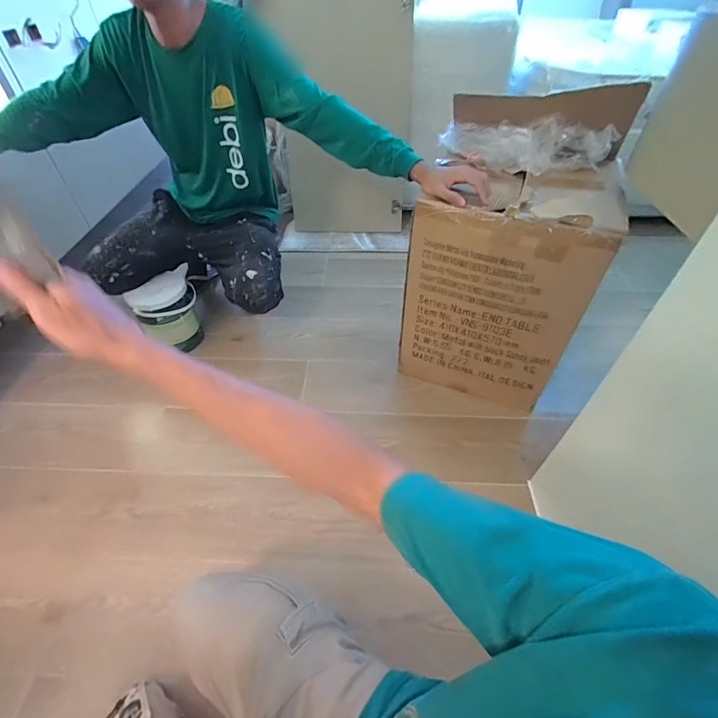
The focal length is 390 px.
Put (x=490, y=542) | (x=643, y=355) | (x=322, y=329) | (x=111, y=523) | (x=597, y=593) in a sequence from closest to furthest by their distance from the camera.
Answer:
1. (x=597, y=593)
2. (x=490, y=542)
3. (x=643, y=355)
4. (x=111, y=523)
5. (x=322, y=329)

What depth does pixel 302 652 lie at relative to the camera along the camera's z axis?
51.0 cm

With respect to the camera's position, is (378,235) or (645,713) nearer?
(645,713)

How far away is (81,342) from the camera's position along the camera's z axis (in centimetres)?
33.8

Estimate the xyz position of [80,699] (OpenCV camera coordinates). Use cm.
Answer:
(-50.4, 61.7, 70.5)

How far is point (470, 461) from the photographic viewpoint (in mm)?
1097

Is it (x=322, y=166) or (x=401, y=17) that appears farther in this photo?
(x=322, y=166)

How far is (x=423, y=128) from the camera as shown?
1608 millimetres

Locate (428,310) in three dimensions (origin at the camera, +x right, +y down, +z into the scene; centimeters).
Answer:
(18.5, -13.1, 104.4)

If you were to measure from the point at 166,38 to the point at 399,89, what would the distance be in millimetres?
889

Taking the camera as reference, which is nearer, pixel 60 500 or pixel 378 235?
pixel 60 500

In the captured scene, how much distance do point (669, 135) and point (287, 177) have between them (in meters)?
1.445

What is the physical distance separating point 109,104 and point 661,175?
4.354ft

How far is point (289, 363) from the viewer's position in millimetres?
1405

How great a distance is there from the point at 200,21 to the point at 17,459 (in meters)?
1.202

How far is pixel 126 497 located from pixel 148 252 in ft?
2.276

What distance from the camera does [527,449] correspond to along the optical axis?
3.454 ft

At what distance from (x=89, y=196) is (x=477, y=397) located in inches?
80.15

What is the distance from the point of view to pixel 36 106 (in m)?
1.013

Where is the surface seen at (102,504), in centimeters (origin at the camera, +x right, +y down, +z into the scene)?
(-63.8, 36.1, 96.9)

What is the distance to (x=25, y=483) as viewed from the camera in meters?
1.010

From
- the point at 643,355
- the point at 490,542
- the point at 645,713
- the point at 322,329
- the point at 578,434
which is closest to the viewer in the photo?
the point at 645,713

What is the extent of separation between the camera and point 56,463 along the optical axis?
3.405 feet
